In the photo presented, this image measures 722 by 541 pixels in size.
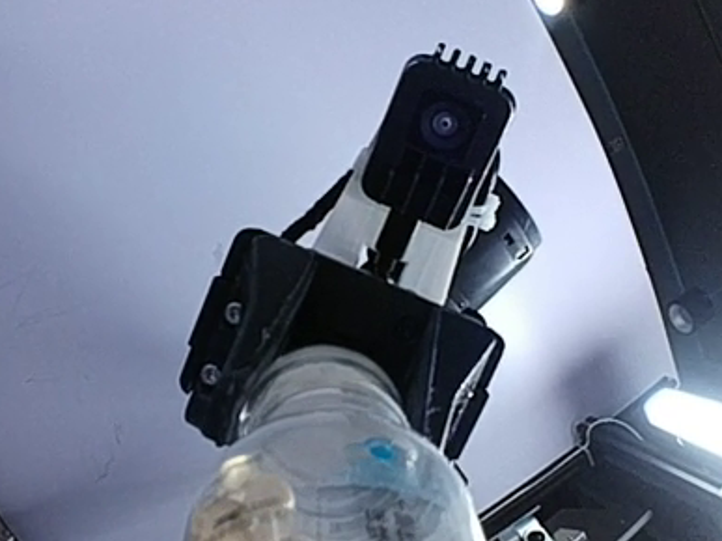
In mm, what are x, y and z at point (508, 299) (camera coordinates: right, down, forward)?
(200, 38, 854)

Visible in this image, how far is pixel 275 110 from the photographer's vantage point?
2.498 ft

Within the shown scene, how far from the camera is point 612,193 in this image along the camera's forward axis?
0.891 m

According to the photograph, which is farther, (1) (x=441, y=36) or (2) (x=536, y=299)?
(2) (x=536, y=299)

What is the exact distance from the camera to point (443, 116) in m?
0.189

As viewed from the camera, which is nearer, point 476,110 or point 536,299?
point 476,110

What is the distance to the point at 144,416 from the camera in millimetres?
743

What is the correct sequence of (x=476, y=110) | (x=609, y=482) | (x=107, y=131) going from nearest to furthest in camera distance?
(x=476, y=110) → (x=107, y=131) → (x=609, y=482)

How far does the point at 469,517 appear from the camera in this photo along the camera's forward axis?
0.092m

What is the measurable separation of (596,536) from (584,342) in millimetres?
280

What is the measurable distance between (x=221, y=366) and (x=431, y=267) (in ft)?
0.259

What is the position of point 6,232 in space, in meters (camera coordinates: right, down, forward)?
(-0.420, -0.048, 0.680)

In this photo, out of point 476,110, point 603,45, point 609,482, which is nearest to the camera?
point 476,110

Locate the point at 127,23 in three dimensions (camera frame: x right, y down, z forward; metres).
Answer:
(-0.279, -0.303, 0.704)

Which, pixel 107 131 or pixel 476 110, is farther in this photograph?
pixel 107 131

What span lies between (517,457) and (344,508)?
86.7 cm

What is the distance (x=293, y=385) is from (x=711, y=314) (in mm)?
3074

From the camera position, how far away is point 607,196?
887mm

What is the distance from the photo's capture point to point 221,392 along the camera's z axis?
0.190 meters

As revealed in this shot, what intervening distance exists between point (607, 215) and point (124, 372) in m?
0.696

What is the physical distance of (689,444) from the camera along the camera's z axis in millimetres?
690

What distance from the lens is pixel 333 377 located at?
0.421 feet

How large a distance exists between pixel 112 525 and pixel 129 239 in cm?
36.9
